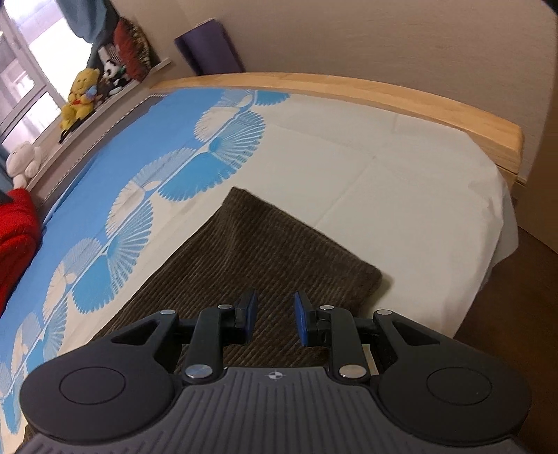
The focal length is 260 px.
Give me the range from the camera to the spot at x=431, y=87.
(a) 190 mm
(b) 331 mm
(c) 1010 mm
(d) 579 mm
d
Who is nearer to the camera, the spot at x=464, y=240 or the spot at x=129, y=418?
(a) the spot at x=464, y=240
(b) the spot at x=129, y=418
b
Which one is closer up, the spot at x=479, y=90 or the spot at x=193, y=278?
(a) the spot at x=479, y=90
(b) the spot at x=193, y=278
b
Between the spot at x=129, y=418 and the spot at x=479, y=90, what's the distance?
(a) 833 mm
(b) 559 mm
a
